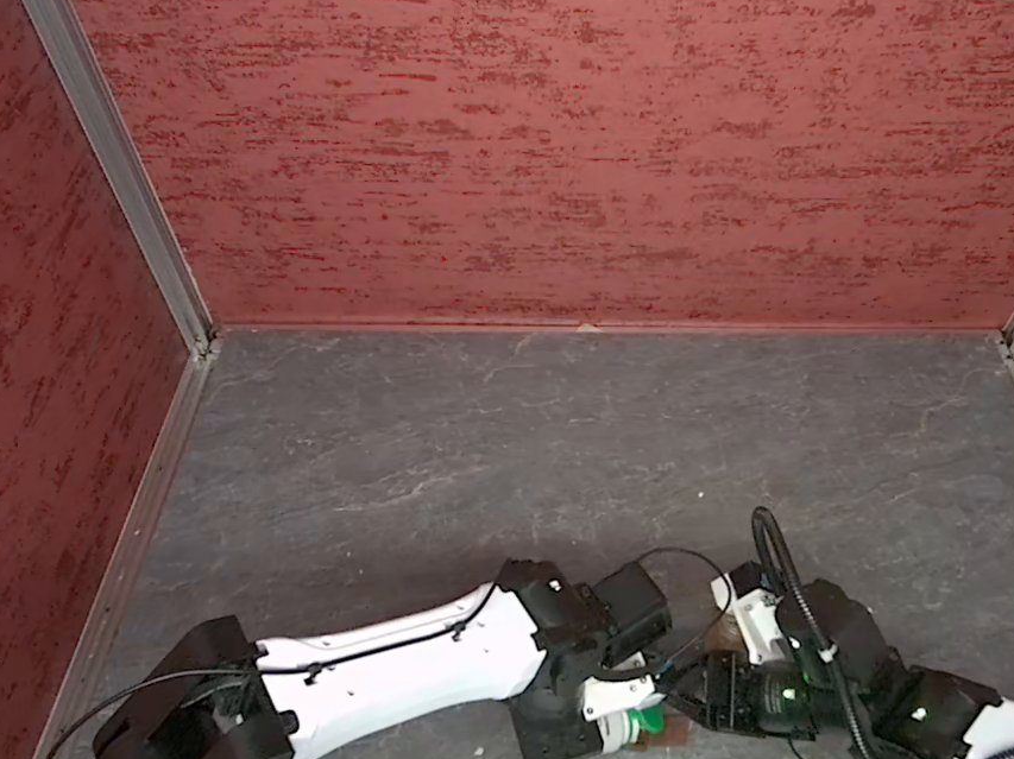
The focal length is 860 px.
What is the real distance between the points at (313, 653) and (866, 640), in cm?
39.4
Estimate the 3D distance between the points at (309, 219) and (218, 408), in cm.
28.4
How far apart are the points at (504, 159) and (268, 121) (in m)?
0.281
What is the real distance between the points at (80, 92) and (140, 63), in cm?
7.4
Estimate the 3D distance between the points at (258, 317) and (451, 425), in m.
0.373
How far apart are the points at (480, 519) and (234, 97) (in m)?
0.569
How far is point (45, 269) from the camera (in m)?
0.922
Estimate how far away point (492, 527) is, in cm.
104.2
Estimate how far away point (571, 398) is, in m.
1.168
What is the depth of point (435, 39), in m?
0.929
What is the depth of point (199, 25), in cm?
92.7
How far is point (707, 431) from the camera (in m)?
1.132
